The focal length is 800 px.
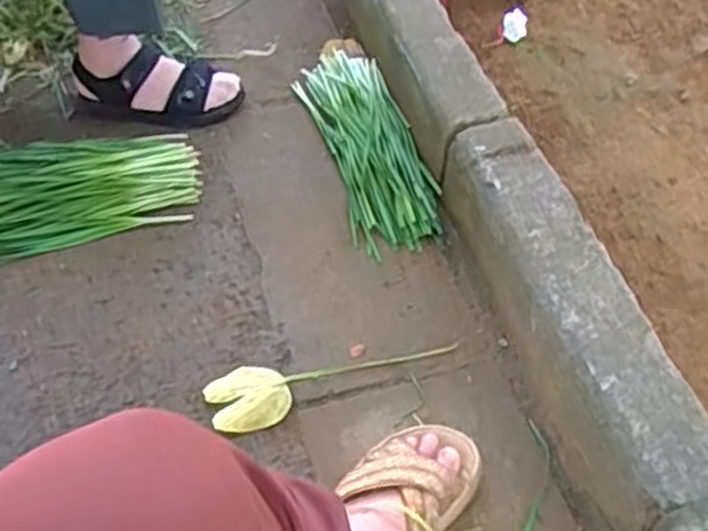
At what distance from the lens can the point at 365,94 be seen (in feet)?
3.657

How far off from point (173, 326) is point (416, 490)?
1.143ft

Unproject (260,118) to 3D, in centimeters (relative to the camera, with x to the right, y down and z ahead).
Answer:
(-13.3, -20.8, 113.1)

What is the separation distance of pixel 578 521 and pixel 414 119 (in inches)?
21.60

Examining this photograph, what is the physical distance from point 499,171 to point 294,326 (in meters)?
0.293

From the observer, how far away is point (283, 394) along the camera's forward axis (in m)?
0.857

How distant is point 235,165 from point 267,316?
24.8cm

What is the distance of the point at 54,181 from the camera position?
0.990 m

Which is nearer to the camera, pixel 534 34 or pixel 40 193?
pixel 40 193

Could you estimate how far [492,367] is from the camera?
0.898 m

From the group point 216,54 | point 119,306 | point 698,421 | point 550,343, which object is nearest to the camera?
point 698,421

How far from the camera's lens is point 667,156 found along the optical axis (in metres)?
1.112

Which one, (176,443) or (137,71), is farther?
(137,71)

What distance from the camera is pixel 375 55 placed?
3.768 ft

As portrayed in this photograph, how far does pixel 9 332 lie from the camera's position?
0.897 metres

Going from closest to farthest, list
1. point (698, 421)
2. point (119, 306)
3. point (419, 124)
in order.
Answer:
point (698, 421) → point (119, 306) → point (419, 124)

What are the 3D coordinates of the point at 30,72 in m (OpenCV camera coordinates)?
(-0.473, -0.282, 1.171)

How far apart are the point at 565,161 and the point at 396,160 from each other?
0.238 meters

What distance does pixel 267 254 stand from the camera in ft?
3.223

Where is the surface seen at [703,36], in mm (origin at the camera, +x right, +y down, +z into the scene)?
(565, -370, 1278)

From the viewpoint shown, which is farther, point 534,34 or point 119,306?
point 534,34

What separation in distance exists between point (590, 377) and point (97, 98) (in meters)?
0.757

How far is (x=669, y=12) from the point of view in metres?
1.316
